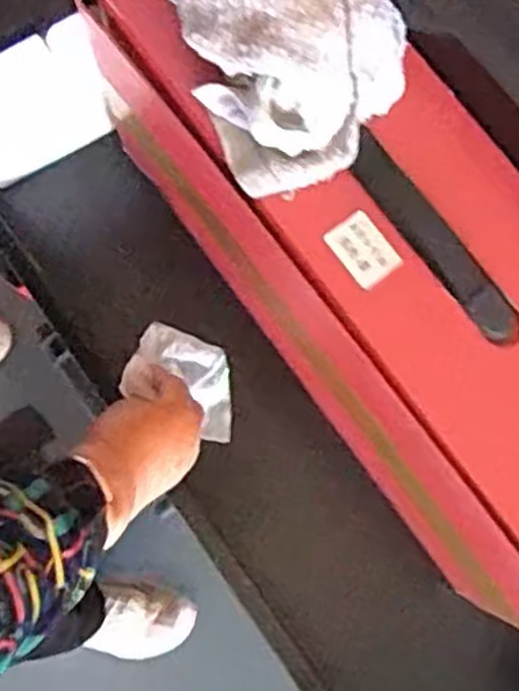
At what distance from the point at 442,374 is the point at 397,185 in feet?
0.383

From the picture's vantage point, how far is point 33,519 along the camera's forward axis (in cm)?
46.6

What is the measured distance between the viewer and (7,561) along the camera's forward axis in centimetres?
43.3

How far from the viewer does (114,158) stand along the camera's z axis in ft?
2.413

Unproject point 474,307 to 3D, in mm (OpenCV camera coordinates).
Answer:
(127, -24, 464)

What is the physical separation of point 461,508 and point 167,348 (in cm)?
30.6

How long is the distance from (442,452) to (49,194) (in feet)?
1.502

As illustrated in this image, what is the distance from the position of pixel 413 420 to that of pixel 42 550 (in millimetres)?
214

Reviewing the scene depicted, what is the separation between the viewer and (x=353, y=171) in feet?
1.557

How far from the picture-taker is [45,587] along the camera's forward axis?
471 millimetres

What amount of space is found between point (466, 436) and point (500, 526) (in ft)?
0.162

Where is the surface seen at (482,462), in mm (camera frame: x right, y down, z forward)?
(125, 62, 453)

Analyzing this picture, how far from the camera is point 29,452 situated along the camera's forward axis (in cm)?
52.0

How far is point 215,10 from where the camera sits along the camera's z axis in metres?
0.431

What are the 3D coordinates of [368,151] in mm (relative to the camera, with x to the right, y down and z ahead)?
(68, -121, 476)

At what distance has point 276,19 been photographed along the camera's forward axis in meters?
0.415

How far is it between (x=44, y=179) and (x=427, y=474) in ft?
1.484

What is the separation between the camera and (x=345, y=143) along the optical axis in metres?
0.461
